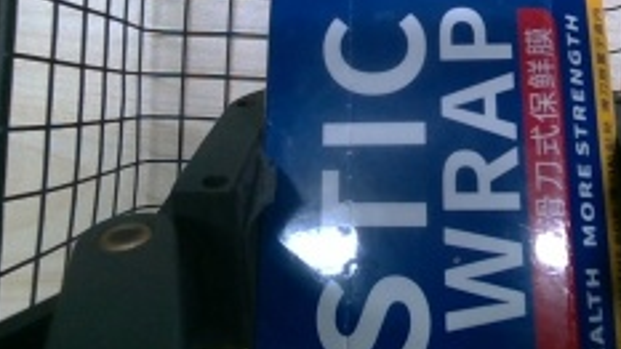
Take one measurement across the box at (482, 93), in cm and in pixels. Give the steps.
Actual size ≈ 4.2 cm
Opposite edges: (267, 93), (611, 93)
Size in pixels = 611 − 267 = 344 px
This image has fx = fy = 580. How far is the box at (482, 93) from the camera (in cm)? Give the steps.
Depth = focal length × actual size ÷ size in pixels = 580 × 4.2 ÷ 344 = 7.1 cm
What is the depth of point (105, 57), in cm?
14.2
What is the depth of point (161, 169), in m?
0.171
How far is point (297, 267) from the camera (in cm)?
6.6
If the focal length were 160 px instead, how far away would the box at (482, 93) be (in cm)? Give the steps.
Depth = focal length × actual size ÷ size in pixels = 160 × 4.2 ÷ 344 = 2.0 cm
